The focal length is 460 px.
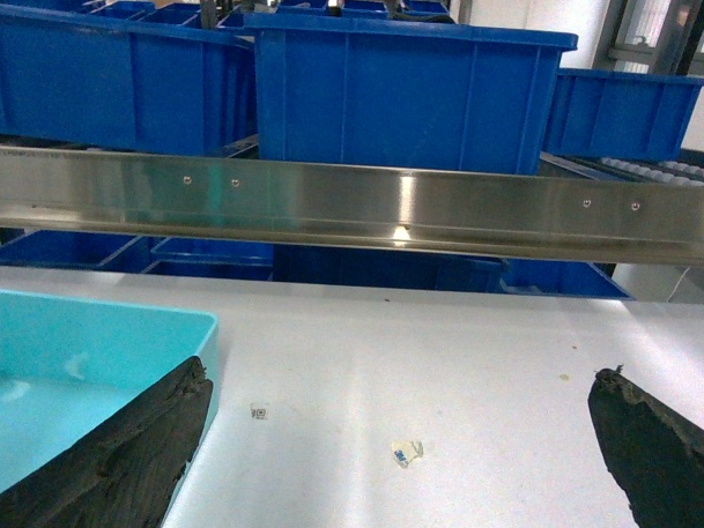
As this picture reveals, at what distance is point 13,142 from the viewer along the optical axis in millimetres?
710

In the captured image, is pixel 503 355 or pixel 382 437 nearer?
pixel 382 437

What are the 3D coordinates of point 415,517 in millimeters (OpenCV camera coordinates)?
(49, 195, 354)

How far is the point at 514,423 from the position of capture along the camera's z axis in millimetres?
444

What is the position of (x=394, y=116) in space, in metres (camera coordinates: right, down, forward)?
(0.048, -0.168, 0.527)

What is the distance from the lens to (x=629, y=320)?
2.065 ft

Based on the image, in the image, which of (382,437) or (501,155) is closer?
(382,437)

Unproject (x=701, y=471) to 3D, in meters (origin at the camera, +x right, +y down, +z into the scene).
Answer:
(0.055, 0.033, 0.072)

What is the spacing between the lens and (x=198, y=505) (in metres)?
0.353

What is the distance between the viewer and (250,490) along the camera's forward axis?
1.201ft

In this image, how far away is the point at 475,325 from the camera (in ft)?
1.919

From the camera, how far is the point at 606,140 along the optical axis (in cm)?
85.0

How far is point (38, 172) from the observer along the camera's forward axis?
55.5 centimetres

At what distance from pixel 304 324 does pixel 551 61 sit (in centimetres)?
40.8

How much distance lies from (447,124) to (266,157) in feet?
0.702

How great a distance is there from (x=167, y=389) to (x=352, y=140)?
1.588ft

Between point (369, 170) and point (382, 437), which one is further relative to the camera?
point (369, 170)

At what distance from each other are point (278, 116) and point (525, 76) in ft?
0.915

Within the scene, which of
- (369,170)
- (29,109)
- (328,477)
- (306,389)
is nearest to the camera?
(328,477)

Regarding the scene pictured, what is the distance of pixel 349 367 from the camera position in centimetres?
50.1

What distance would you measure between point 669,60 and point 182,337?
3.613 ft

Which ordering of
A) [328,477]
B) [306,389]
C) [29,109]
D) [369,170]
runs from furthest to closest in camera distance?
1. [29,109]
2. [369,170]
3. [306,389]
4. [328,477]

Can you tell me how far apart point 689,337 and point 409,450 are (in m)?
0.442
